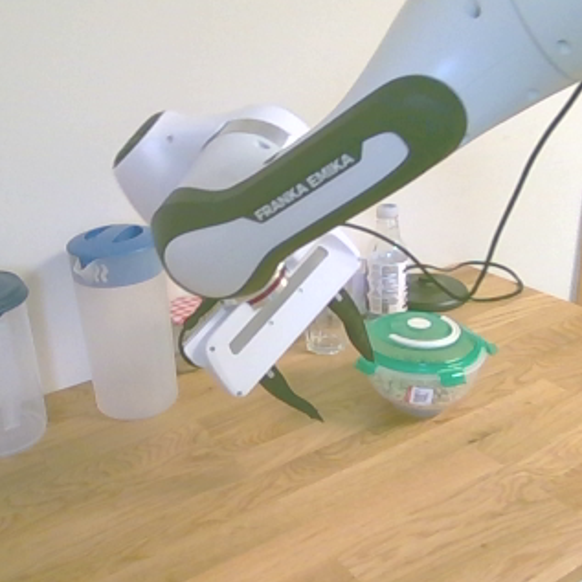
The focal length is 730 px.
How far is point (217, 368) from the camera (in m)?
0.705
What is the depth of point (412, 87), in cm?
42.6
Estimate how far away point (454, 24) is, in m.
0.418
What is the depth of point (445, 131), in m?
0.432
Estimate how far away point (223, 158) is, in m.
0.561
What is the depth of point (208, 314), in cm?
70.7
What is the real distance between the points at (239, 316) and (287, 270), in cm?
6.7
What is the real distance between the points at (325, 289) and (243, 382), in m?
0.128
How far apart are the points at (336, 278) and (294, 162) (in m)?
0.290
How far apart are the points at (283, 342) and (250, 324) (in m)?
0.042
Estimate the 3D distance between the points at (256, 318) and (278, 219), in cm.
22.9
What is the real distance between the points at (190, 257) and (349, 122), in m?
0.158
